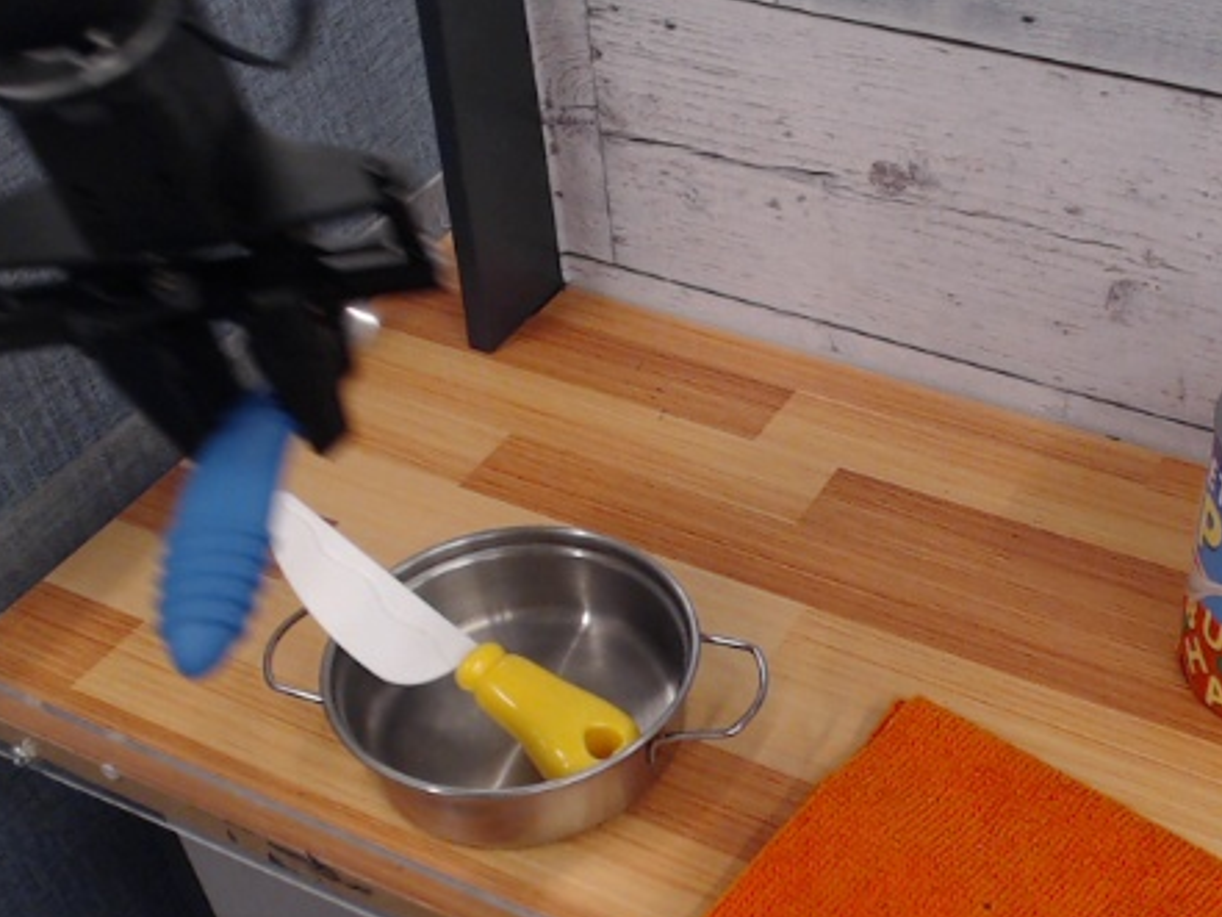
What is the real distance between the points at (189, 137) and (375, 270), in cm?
4.7
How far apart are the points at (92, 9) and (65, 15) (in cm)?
0.5
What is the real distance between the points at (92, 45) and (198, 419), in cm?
9.7
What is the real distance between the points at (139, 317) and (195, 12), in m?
0.063
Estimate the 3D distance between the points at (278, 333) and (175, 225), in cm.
3.2
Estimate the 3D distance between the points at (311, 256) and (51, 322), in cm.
5.8
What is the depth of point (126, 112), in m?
0.313
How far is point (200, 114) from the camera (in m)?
0.334
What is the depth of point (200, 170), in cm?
32.9
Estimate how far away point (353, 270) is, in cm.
35.9
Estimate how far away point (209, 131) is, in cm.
33.7
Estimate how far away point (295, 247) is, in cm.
35.3
